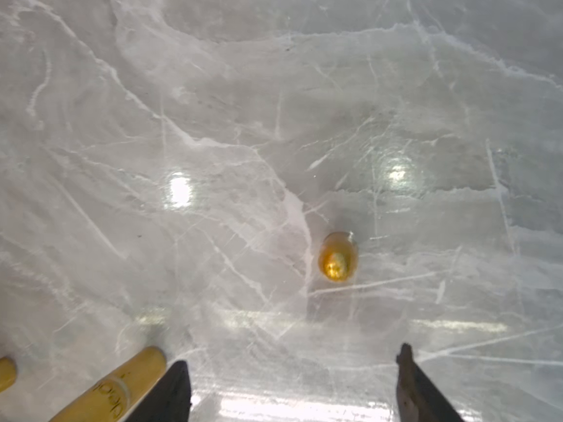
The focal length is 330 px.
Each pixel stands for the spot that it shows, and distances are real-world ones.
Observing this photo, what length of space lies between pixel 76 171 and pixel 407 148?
19.5cm

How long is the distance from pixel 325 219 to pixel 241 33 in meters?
0.11

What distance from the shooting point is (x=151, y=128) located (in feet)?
0.64

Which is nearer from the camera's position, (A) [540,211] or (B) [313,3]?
(A) [540,211]

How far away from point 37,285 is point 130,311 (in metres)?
0.07

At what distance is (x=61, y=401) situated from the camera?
215 mm

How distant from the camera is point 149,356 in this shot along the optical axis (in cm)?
18.9

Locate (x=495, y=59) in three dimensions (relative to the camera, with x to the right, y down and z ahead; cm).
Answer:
(10.4, -6.9, 15.1)

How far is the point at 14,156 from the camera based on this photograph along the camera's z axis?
8.52 inches

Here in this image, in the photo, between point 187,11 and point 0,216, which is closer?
point 187,11

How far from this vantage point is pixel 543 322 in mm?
152

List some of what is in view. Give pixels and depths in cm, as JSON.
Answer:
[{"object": "worktop", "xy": [495, 57], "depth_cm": 15.1}, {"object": "gold cap", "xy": [337, 257], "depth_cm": 13.6}]

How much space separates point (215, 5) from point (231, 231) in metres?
0.12

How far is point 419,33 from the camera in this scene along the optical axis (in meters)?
0.16

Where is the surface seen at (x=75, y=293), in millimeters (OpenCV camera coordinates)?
(-126, 47, 210)

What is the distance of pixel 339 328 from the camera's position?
17.4 cm

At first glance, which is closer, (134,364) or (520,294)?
(520,294)

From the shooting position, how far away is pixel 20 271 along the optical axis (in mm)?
218
